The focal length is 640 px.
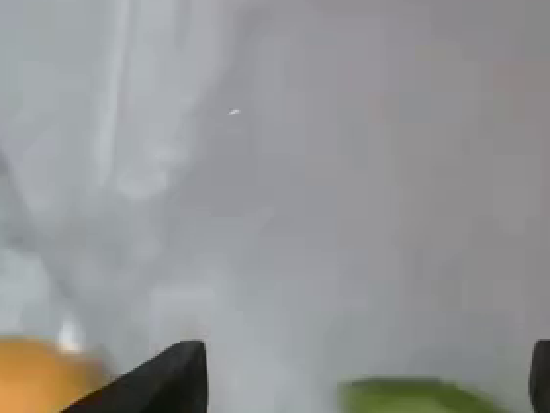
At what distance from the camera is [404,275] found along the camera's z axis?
0.320 meters

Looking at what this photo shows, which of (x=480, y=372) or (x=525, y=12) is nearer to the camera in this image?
(x=480, y=372)

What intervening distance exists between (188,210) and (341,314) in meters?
0.096

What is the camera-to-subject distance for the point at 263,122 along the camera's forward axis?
0.358m

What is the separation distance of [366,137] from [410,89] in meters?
0.043

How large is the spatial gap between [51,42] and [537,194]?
0.941 ft

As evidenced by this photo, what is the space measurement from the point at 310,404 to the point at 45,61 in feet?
0.789

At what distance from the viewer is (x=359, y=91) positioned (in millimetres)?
369

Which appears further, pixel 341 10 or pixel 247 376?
pixel 341 10

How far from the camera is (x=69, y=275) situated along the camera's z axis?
31.7 cm

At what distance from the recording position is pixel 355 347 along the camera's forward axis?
30.3 cm

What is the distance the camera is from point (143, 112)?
360 millimetres

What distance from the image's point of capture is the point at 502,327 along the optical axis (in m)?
0.308

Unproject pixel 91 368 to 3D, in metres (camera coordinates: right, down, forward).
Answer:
(-0.074, 0.065, 0.254)

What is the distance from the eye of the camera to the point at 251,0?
1.300 feet

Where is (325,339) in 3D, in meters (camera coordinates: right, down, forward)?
(0.025, 0.065, 0.304)

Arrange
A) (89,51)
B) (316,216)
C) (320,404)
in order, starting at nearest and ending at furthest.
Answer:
1. (320,404)
2. (316,216)
3. (89,51)

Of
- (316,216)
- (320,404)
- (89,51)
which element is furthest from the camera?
(89,51)

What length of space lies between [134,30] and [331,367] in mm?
226

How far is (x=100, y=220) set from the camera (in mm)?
330

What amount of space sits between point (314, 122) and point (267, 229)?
0.232 ft

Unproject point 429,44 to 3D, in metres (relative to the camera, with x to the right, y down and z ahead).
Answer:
(0.093, -0.097, 0.385)

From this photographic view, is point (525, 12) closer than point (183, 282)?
No
